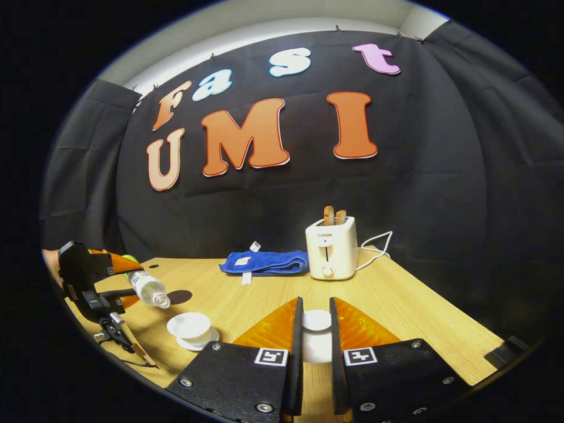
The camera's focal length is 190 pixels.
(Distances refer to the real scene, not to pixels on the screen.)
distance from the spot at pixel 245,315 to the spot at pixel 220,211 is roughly 49.5 centimeters
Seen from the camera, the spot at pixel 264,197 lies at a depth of 69.1 centimeters.
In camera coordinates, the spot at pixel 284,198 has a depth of 67.5 centimeters.
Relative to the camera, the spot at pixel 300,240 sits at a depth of 69.4 centimeters.
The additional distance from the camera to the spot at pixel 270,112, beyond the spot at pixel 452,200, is 21.4 centimeters.
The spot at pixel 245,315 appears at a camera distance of 33.7 centimeters.
